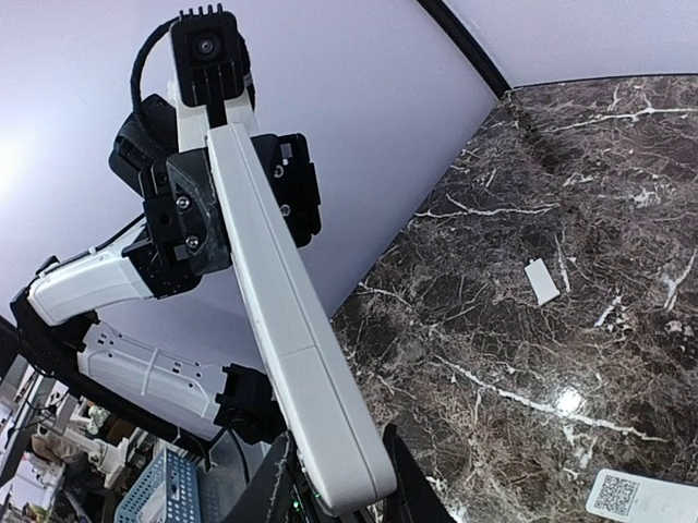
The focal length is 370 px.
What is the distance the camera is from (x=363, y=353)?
536 millimetres

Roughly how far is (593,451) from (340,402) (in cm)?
28.7

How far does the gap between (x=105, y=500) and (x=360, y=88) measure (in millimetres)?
3758

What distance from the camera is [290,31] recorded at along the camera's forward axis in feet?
1.841

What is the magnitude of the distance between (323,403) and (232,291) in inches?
23.71

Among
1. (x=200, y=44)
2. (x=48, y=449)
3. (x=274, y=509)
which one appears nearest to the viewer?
(x=274, y=509)

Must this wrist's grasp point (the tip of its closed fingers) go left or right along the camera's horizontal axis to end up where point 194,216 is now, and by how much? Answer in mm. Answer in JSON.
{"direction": "left", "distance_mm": 74}

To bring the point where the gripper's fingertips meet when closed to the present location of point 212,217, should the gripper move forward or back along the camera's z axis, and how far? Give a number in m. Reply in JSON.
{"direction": "forward", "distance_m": 0.069}

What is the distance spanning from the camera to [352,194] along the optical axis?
0.661 meters

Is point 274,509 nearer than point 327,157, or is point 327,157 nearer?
point 274,509

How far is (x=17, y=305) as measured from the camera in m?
0.316

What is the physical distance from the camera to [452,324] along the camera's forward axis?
0.442m

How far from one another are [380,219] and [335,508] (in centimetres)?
64.2

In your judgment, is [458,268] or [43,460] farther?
[43,460]

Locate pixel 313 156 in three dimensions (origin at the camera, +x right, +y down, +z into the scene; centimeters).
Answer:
(-4.3, -18.2, 62.3)

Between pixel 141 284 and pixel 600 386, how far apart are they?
0.416 metres

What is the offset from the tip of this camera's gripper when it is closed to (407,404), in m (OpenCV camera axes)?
(0.081, 0.117, 0.322)

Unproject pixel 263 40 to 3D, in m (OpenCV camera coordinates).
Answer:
(-0.128, -0.377, 0.551)

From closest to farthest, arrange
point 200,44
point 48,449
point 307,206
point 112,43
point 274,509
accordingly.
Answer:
point 274,509 < point 200,44 < point 307,206 < point 112,43 < point 48,449

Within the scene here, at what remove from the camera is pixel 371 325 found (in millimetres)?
568

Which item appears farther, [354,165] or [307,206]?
[354,165]

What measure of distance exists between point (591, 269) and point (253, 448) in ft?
1.892

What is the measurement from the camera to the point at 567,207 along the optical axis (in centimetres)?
39.7

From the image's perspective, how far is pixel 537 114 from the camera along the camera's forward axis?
548mm

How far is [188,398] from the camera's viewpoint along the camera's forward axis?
16.47 inches

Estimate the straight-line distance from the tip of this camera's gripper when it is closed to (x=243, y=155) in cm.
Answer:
9.7

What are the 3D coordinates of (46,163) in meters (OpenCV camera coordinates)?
(-0.485, -0.163, 0.474)
